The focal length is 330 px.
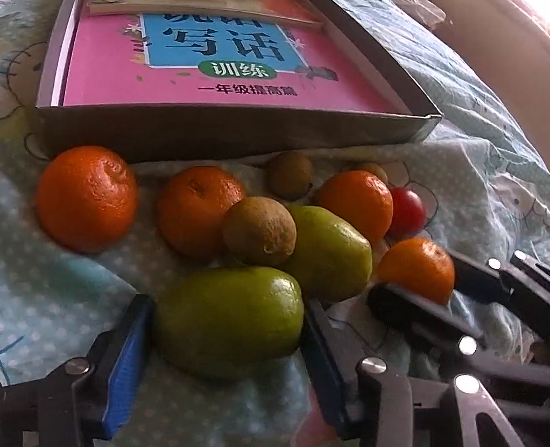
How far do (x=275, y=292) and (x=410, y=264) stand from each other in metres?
0.07

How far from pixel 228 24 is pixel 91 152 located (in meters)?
0.18

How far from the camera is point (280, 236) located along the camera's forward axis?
10.9cm

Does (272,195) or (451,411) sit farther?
(272,195)

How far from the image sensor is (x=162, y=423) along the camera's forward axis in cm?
9.5

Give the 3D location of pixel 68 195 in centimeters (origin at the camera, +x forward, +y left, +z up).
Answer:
(9.4, 6.8, 0.9)

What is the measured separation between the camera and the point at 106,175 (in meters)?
0.10

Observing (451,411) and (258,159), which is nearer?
(451,411)

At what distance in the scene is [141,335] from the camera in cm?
9.4

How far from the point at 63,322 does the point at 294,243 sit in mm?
85

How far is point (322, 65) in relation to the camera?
0.764ft

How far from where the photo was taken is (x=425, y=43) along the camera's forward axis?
38.8 centimetres

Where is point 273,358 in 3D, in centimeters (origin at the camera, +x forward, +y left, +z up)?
(10.0, -0.1, -4.3)

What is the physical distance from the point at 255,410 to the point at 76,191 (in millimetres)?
101

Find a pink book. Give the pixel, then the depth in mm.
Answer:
(220, 66), 189 mm

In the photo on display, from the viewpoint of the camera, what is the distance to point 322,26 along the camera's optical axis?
0.27 m

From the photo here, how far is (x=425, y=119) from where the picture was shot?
18.0 cm

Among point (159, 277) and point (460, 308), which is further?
point (460, 308)
